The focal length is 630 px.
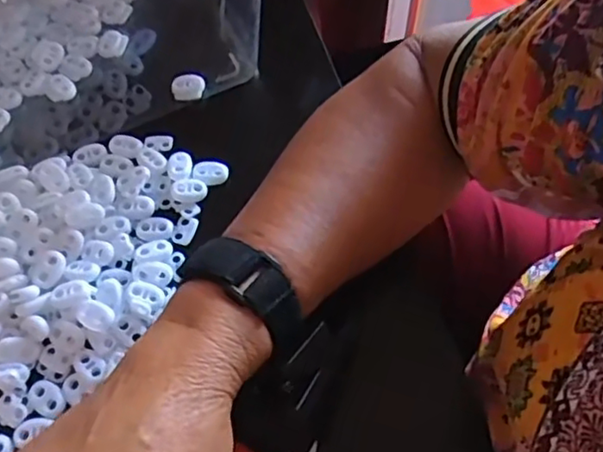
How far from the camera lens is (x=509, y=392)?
0.940 feet

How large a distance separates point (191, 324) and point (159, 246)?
120 millimetres

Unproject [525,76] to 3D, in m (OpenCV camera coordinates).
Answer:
(0.097, -0.065, 0.271)

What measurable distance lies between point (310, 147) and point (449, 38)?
3.83 inches

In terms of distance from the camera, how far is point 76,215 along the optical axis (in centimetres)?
36.5

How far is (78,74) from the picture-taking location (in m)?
0.439

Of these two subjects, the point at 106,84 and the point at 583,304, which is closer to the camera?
the point at 583,304

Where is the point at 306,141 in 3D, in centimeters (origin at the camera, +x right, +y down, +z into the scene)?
(0.3, -4.4, 32.6)

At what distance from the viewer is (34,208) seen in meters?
0.379

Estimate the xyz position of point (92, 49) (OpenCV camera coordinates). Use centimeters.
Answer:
(-15.0, -12.6, 44.9)

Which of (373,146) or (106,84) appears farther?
(106,84)

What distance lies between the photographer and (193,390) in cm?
24.1

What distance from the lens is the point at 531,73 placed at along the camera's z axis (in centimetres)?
26.9

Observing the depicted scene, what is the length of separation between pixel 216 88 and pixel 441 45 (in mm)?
167

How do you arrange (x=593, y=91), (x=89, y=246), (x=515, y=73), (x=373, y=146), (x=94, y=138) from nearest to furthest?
(x=593, y=91) → (x=515, y=73) → (x=373, y=146) → (x=89, y=246) → (x=94, y=138)

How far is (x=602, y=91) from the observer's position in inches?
9.47

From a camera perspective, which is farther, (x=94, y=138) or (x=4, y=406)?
(x=94, y=138)

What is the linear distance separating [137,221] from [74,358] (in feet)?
0.290

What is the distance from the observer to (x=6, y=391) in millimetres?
336

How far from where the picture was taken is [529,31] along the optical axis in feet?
0.905

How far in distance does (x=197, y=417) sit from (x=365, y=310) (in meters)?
0.160

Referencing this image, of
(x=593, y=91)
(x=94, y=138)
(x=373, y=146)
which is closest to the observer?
(x=593, y=91)
